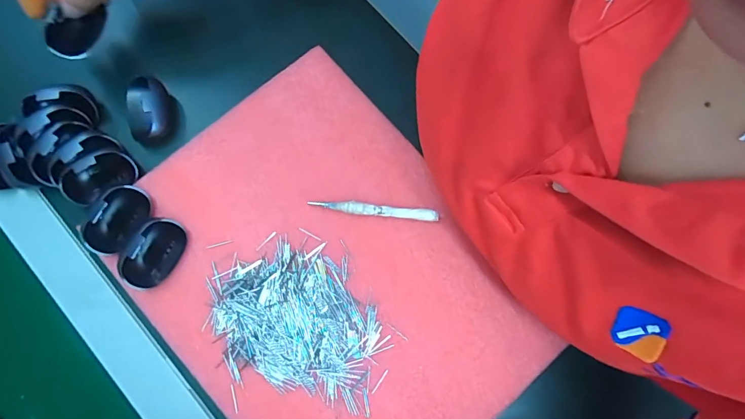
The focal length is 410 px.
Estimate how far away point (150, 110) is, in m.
0.35
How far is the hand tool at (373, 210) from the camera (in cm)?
35.1
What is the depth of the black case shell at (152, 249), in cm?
32.6
